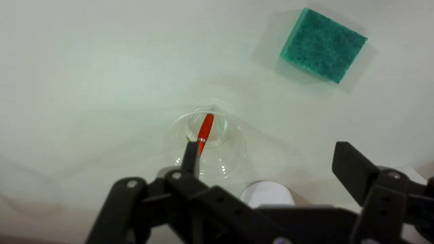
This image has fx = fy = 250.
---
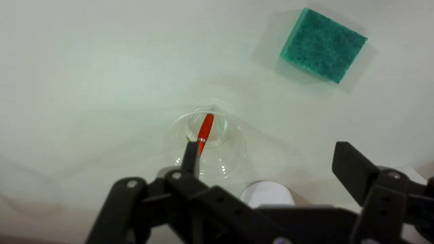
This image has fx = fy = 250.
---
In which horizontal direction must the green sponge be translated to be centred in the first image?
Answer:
left
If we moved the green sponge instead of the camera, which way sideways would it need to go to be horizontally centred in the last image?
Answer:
left
